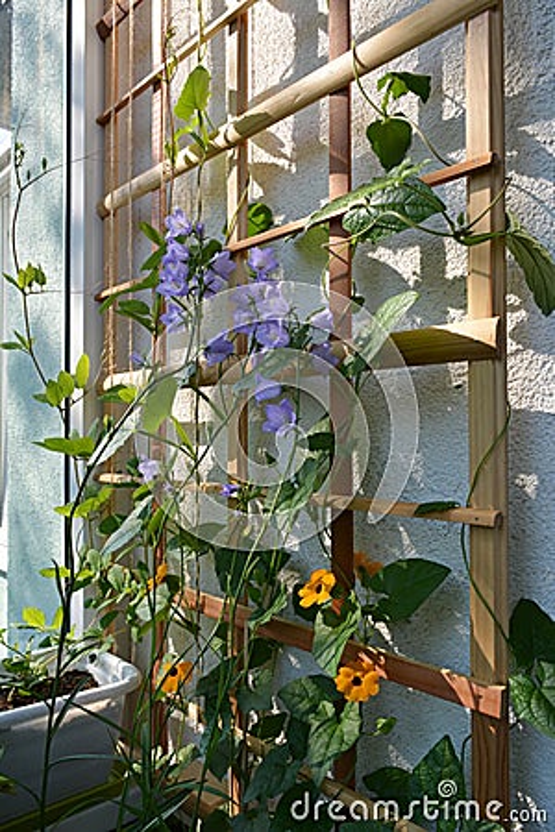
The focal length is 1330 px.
What's the grasp width for the wooden slat at pixel (406,344)? Give it in meters. Leave out the unit. -> 0.03
How long do you think the green leaf at pixel (365,193) is? Give it in meters. Leave out the unit. -> 0.11
I'd like to know the distance between the green leaf at pixel (365,193) and the vertical wooden batten at pixel (237,232). Give it in meters. Leave out the unit. -> 0.35
how far away is the wooden slat at pixel (406,344) from the camera in this shot
Give it in meters. Leave out the unit. -> 1.22
Which is closer to the camera if you compare the green leaf at pixel (365,193) and the vertical wooden batten at pixel (237,232)? -> green leaf
